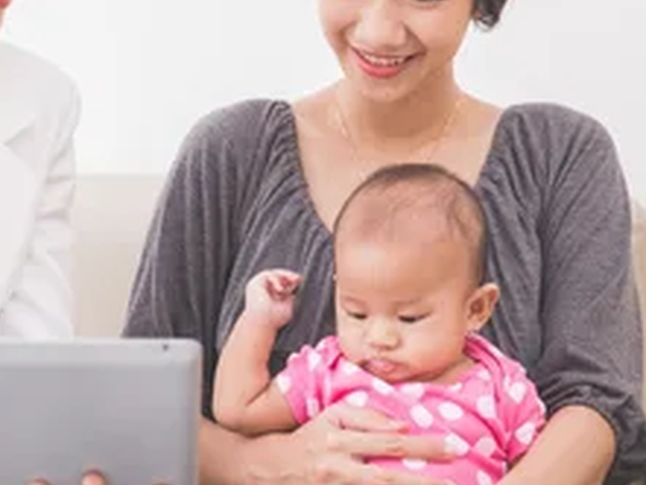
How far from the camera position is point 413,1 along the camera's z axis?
178 centimetres

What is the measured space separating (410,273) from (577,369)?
240 mm

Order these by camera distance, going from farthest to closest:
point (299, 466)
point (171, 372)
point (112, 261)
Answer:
point (112, 261), point (299, 466), point (171, 372)

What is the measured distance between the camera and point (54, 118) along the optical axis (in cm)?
172

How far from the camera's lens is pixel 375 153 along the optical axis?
1.89 m

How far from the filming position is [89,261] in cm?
212

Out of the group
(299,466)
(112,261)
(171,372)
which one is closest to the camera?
(171,372)

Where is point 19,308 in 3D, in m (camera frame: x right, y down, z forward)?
(-0.29, 0.06, 1.66)

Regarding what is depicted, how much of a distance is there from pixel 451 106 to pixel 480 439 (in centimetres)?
42

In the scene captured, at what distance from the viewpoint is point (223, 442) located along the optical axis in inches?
68.7

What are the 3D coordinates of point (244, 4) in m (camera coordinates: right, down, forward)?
(-0.11, -0.33, 2.40)

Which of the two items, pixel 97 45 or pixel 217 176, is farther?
pixel 97 45

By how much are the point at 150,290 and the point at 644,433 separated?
53 cm

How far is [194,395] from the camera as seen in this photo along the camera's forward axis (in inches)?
52.2

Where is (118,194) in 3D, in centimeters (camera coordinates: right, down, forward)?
(-26, -6, 217)

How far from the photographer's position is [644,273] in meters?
2.20

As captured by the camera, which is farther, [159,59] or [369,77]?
[159,59]

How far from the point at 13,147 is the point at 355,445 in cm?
44

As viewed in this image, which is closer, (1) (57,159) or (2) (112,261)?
(1) (57,159)

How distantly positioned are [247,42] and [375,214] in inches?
31.4

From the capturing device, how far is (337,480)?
5.35 ft

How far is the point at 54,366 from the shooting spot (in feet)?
4.17

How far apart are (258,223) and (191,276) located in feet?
0.30
